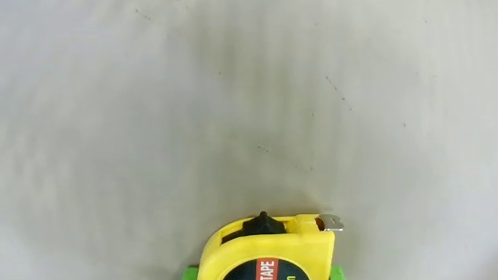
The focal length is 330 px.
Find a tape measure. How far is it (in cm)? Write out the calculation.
Pixel: (264, 270)
Endpoints: (198, 273), (329, 277)
Span in the image = √((329 - 198)² + (277 - 273)²) = 131 px
True span ≈ 5.0 cm
Distance from the camera = focal length × true span / span in the image = 330 × 5.0 / 131 = 12.6 cm
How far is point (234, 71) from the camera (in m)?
0.119
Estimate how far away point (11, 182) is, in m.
0.129
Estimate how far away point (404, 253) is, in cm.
15.9
